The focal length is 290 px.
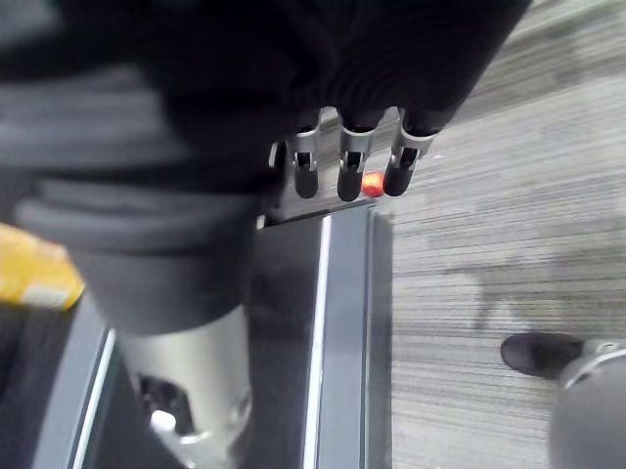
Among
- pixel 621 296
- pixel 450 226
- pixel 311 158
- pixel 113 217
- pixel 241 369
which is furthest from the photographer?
pixel 450 226

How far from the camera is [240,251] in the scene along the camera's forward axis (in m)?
0.064

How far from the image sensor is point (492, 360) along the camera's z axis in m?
0.527

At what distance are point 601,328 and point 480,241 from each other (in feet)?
0.732

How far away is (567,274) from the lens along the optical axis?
1.641ft

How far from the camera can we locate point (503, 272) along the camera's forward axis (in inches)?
21.74

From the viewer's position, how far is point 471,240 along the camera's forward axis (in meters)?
0.594

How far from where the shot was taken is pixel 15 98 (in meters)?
0.038

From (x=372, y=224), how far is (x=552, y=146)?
1.216ft

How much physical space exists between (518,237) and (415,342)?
11.01 inches

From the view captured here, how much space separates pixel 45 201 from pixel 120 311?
26 mm

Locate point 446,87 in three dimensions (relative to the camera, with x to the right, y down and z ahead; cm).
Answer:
(3.3, -3.7, 7.0)

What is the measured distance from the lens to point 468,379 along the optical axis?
53.6 cm

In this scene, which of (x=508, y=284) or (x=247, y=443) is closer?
(x=247, y=443)

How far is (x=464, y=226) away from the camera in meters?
0.611

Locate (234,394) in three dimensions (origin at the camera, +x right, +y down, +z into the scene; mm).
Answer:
(-20, 41, 82)

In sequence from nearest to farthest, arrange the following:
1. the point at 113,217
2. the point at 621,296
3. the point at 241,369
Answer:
1. the point at 113,217
2. the point at 241,369
3. the point at 621,296

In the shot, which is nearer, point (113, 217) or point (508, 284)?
point (113, 217)

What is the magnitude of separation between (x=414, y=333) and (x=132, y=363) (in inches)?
24.27

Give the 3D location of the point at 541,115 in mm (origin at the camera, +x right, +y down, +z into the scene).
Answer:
(480, -265, 597)

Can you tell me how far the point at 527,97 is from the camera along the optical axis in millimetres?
620

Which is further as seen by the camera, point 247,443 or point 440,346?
point 440,346

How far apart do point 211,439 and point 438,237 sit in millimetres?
631
